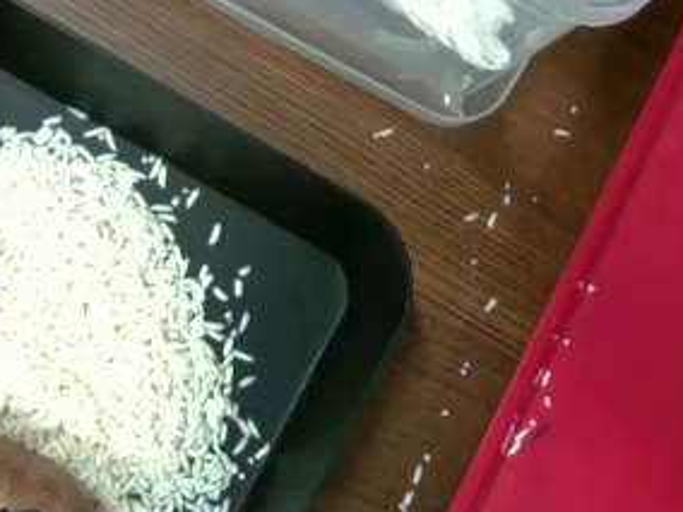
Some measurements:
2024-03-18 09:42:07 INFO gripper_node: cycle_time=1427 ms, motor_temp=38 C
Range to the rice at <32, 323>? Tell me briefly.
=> Around 232 millimetres.
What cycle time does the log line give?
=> 1427 ms
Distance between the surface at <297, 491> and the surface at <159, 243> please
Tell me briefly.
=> About 83 millimetres, straight-line.
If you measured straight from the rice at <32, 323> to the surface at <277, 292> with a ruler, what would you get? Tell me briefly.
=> 69 millimetres or so.
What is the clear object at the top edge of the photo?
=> A plastic container
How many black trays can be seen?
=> One
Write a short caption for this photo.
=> Spilled white grains on a wooden table
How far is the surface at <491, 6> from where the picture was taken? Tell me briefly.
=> Around 227 millimetres.
